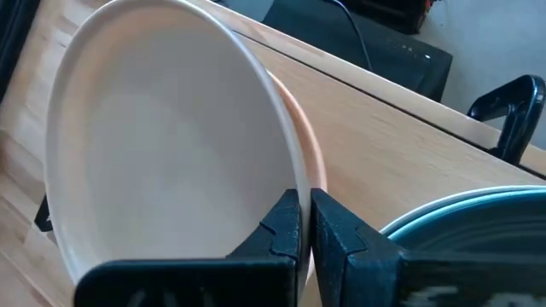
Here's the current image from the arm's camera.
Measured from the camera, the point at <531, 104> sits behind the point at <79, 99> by 4.8cm.
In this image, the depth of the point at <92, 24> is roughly 15.2cm.
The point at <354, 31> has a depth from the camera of 66.7cm.
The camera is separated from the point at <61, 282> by 44.4cm.
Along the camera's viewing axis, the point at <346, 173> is 17.1cm out.
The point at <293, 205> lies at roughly 8.7cm from the camera.
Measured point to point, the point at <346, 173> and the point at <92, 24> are 17.0cm apart.
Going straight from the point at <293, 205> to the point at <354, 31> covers 68.2cm.
